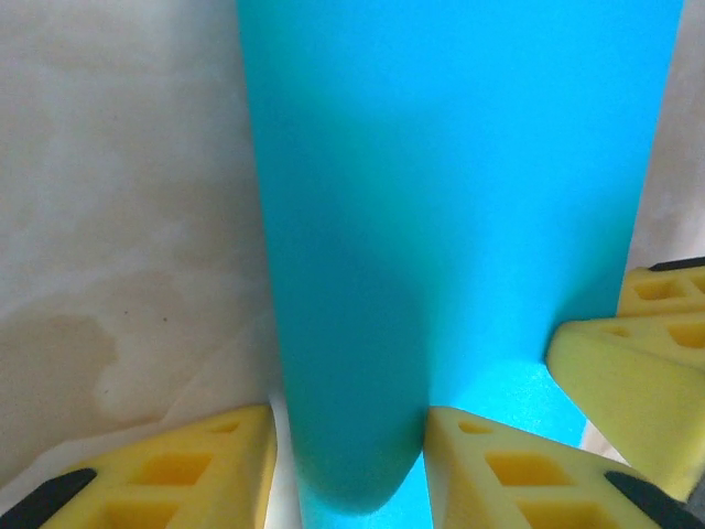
What depth does the camera see the spot at pixel 549,254 at?
0.10 meters.

Tell me the distance from the viewpoint to the spot at pixel 402,24.
0.07 meters.

What is the depth value of the spot at pixel 185,219?
0.07 meters.

Please report the distance between the lens and the spot at pixel 151,169.
0.07 meters.

The spot at pixel 321,251 vs the spot at pixel 690,214, which is nearer the lens?
The spot at pixel 321,251.

Can you tell how far the spot at pixel 58,335 is from the camera?
0.07 meters.

If I drew a straight line from the spot at pixel 185,219 to the spot at pixel 549,254, how long would it be?
0.08 meters.

What's the length of the vector from the spot at pixel 321,251 to the spot at pixel 151,169?
0.03 meters.

